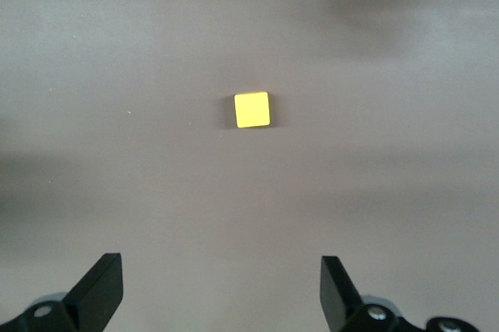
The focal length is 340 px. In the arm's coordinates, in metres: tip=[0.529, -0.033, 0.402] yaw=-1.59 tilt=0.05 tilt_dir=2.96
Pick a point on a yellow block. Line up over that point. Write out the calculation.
Yellow block: pixel (251, 105)
Where the gripper would land: (240, 136)
Offset right in the image ≈ 0.018 m
Offset up in the image ≈ 0.054 m
Image right, in the arm's axes = (cos(yaw), sin(yaw)) = (cos(-1.59), sin(-1.59)) = (-0.019, -1.000)
Image up, in the arm's axes = (-sin(yaw), cos(yaw)) = (1.000, -0.019)
Move = offset right · image right + offset up · image up = 0.018 · (-0.019, -1.000) + 0.054 · (1.000, -0.019) = (0.054, -0.019) m
Target = tip + move = (0.529, -0.033) + (0.054, -0.019) = (0.583, -0.052) m
Distance to move = √(0.054² + (-0.019)²) = 0.057 m
Lined up to begin with (within 0.02 m)? 0.057 ≥ 0.02, so no
